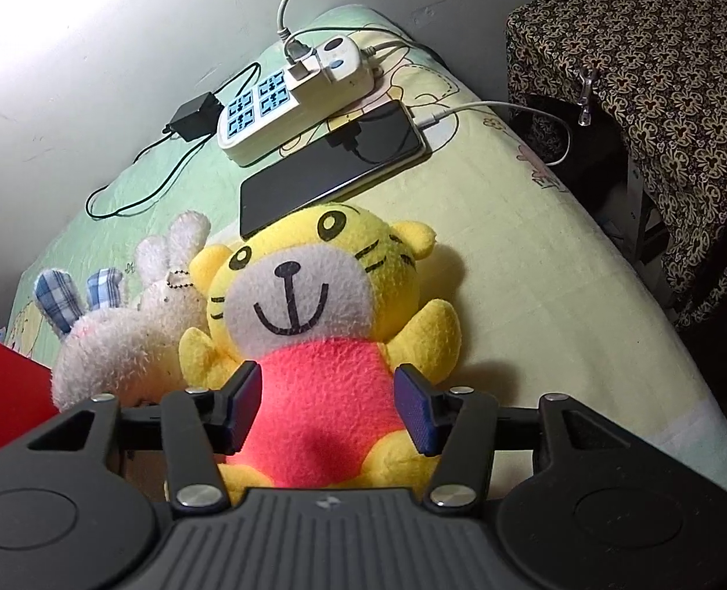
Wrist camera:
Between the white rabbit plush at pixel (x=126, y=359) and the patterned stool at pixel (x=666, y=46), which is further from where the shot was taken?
patterned stool
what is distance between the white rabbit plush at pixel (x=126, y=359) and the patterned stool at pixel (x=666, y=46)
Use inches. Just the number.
26
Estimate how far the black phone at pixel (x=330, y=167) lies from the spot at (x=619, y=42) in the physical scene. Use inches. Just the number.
17
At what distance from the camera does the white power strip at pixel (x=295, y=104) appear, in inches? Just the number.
14
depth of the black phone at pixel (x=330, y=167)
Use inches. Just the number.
13
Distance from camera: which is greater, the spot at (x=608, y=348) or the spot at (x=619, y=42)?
spot at (x=619, y=42)
